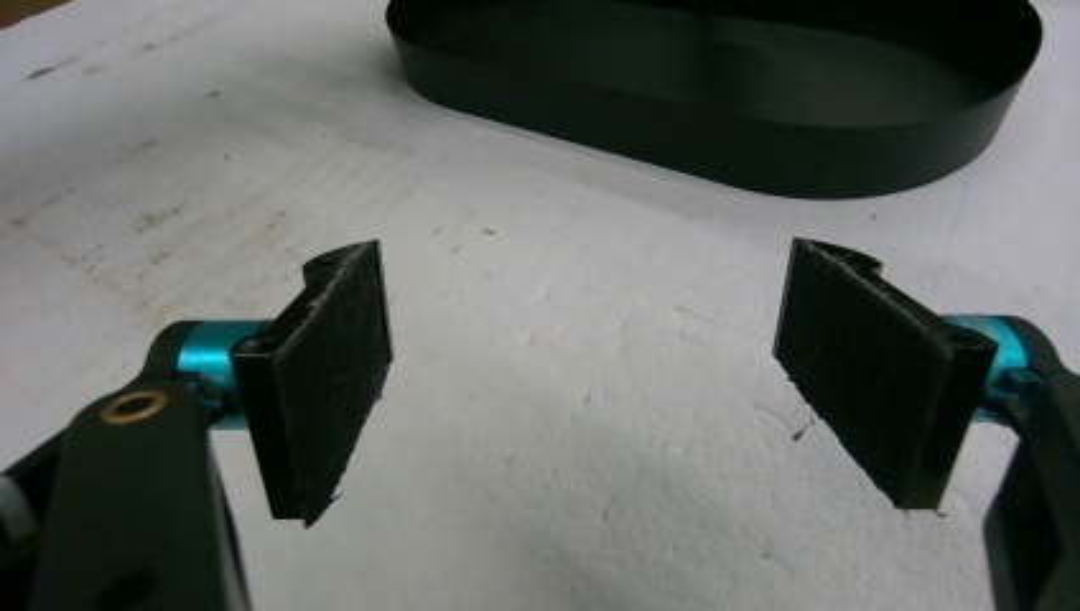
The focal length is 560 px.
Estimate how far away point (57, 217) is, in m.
0.256
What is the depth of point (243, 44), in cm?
36.6
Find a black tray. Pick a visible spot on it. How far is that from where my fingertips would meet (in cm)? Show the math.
Where the fingertips would meet: at (582, 337), depth ≈ 11.2 cm
Black tray: at (714, 115), depth ≈ 19.2 cm
Forward = object depth − fingertip depth = 19.2 − 11.2 = 8.0 cm
Right of the fingertips ≈ 5.2 cm
Down from the fingertips ≈ -7.2 cm
Distance = √(forward² + right² + down²) = √(8.0² + 5.2² + (-7.2)²) = 12.0 cm
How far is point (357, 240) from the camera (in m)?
0.216
